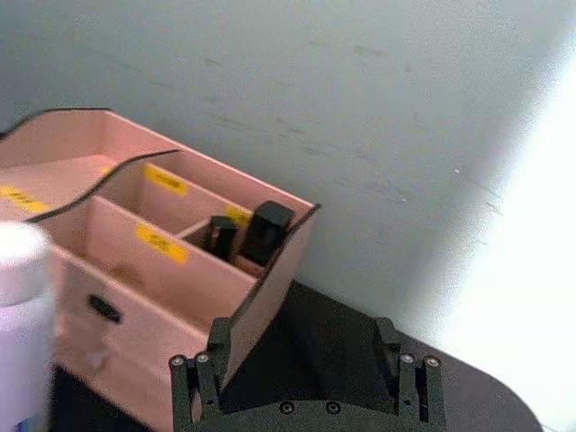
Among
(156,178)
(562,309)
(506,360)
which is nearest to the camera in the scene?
(156,178)

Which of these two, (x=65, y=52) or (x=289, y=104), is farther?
(x=65, y=52)

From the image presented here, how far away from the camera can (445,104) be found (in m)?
0.367

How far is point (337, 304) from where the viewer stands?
45.1 centimetres

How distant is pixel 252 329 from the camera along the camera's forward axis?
29.8cm

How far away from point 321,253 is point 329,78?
21.4 cm

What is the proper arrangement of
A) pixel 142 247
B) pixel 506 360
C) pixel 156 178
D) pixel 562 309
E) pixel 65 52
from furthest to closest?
1. pixel 65 52
2. pixel 506 360
3. pixel 562 309
4. pixel 156 178
5. pixel 142 247

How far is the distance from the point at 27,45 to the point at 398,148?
0.541 metres

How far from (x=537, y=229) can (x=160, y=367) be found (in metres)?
0.392

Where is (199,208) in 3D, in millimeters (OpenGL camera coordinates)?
(-81, 7, -332)

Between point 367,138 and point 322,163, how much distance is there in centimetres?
6.0

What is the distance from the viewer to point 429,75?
14.30 inches

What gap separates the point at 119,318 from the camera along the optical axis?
0.239 m

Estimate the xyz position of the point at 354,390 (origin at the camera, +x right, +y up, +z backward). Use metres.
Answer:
(0.065, -0.165, -0.335)

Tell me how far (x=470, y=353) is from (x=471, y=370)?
2.9 centimetres

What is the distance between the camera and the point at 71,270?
0.244m

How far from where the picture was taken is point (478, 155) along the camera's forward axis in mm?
373

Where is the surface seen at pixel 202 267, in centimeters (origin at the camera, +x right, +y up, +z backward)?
(-6.4, -4.0, -27.4)

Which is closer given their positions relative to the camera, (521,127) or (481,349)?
(521,127)

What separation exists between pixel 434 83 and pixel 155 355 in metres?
0.357

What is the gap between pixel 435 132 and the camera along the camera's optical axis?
379 millimetres

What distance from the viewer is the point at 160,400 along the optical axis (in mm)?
259

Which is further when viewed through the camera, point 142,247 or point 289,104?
point 289,104
